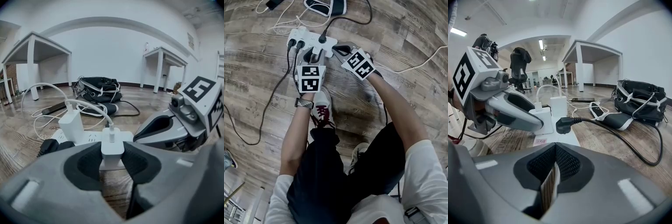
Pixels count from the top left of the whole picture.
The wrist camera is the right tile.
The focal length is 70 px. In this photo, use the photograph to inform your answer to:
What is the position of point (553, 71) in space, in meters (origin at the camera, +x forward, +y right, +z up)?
(5.774, -0.639, 4.010)

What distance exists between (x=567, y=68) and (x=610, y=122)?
4922 mm

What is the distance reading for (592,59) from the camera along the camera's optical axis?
1299mm

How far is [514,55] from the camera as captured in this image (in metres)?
1.01

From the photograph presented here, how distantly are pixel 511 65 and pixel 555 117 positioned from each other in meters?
1.80

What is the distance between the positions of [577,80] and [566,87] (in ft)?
3.99

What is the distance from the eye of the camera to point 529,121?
100 mm

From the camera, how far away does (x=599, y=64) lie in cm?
141.4

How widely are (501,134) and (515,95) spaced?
0.588 feet

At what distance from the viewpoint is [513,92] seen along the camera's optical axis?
12.4cm

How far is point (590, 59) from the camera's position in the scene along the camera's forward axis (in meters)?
1.31

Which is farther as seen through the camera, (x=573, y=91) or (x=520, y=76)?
(x=520, y=76)

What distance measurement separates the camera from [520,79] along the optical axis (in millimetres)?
1343

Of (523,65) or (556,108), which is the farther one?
(523,65)

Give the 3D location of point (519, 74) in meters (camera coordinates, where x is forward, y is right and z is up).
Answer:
(1.299, -0.977, 0.908)

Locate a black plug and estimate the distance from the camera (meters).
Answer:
(566, 125), 0.141 meters

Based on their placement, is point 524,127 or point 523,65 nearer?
point 524,127

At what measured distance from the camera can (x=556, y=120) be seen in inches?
7.88
